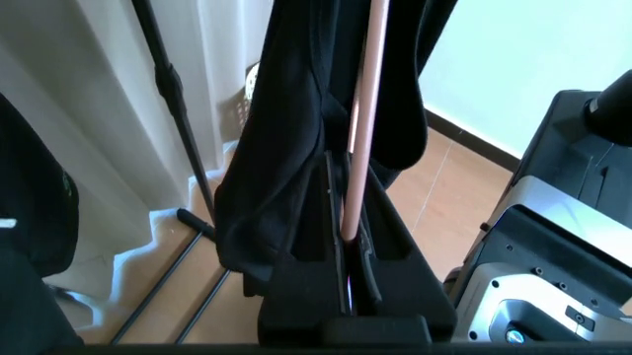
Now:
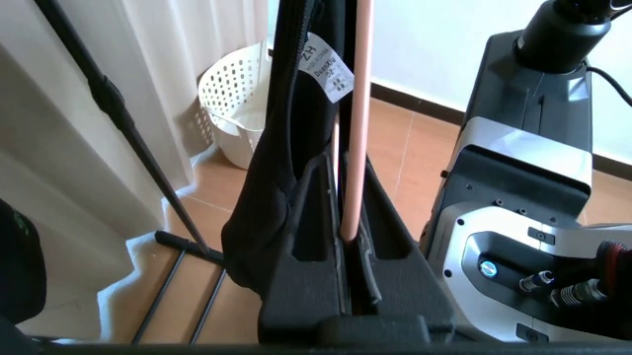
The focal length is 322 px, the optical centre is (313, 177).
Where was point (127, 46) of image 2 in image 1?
[191, 31]
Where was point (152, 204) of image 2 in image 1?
[181, 183]
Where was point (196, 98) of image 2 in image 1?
[242, 88]
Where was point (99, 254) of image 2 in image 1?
[123, 221]
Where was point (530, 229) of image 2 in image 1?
[569, 308]
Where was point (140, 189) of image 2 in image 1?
[173, 167]
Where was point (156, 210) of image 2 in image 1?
[183, 189]
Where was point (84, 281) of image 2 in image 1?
[105, 243]
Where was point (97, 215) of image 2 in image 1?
[129, 183]
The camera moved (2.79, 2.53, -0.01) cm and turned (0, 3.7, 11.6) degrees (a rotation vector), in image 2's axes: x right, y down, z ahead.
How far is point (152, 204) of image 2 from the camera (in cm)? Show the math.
In image 1: (181, 183)
Lens distortion: small
Without the rotation = (181, 183) rotated by (0, -3.7, -11.6) degrees = (160, 213)
Shift in y = 213 − 204 = 9 px, too small to triangulate
Depth by eye ≈ 107.2 cm
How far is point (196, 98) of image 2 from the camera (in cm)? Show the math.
In image 1: (242, 88)
Lens distortion: small
Without the rotation = (242, 88) rotated by (0, -3.7, -11.6) degrees = (203, 105)
Shift in x = 203 − 196 = 7 px, too small to triangulate
Depth by eye ≈ 105.1 cm
